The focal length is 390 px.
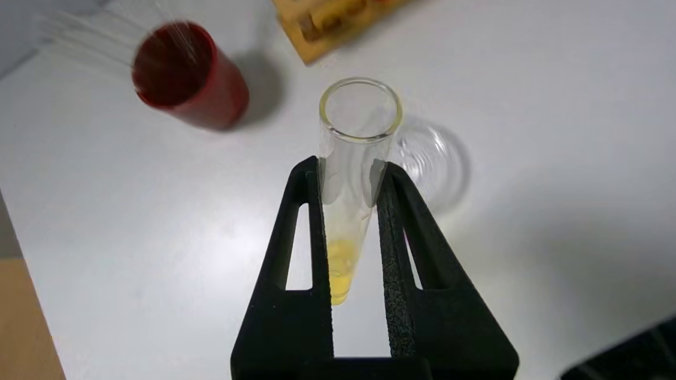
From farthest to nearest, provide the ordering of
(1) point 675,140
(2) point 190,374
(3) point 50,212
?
(3) point 50,212 → (2) point 190,374 → (1) point 675,140

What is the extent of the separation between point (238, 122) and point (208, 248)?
0.136m

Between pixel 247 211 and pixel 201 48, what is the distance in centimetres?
16.3

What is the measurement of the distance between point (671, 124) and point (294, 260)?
350 millimetres

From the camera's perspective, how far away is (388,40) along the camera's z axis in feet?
1.294

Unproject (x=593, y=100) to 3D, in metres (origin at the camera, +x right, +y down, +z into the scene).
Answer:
(0.227, -0.080, 0.353)

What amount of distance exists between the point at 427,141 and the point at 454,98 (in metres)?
0.049

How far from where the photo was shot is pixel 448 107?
37.4 centimetres

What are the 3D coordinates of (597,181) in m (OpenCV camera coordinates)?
(0.224, -0.008, 0.344)

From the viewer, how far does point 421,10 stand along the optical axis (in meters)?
0.393

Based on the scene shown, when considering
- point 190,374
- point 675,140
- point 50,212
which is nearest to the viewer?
point 675,140

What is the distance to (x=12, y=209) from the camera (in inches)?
17.44

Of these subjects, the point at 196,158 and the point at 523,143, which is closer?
the point at 523,143

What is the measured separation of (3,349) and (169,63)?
1.427m

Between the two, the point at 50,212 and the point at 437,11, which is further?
the point at 50,212

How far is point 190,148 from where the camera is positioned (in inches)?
16.30

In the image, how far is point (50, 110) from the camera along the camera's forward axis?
1.494 ft

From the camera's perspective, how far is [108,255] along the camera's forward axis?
1.356 feet

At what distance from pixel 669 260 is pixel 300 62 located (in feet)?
1.223

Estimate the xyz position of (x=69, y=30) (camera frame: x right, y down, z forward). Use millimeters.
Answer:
(-343, -204, 468)

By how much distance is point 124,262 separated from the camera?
0.409 m

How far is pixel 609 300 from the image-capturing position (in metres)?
0.331

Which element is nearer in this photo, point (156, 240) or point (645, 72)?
point (645, 72)
